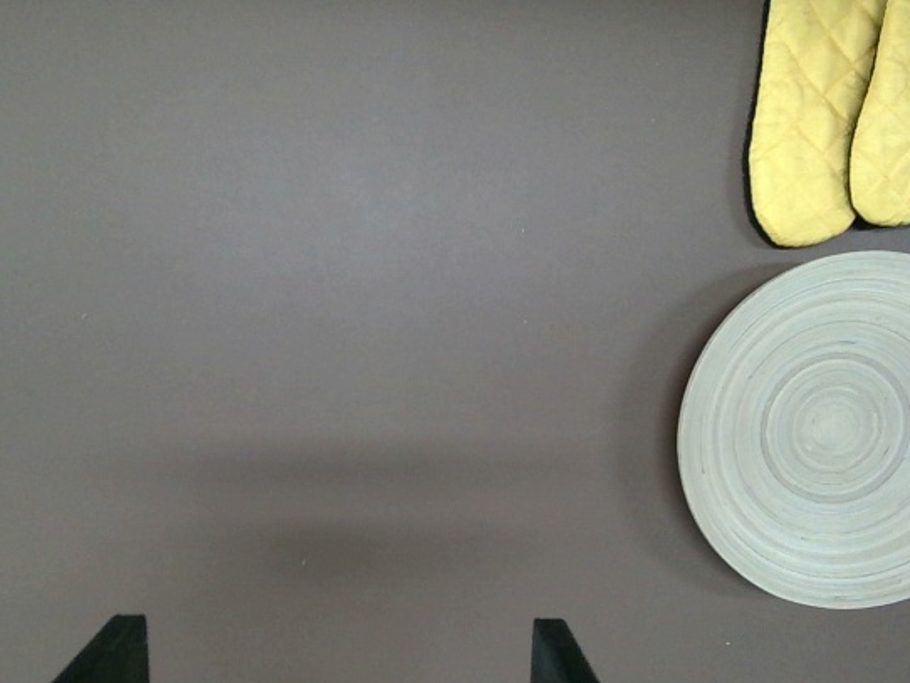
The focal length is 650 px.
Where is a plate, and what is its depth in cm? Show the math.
Pixel: (794, 423)
Opposite edges: (797, 267), (797, 601)
Span in pixels = 601 - 267 = 334 px
Physical span ~ 28.1 cm
Depth = focal length * physical span / span in pixels = 650 * 28.1 / 334 = 54.7 cm
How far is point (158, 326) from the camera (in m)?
0.544
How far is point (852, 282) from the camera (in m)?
0.524
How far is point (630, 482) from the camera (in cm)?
56.5
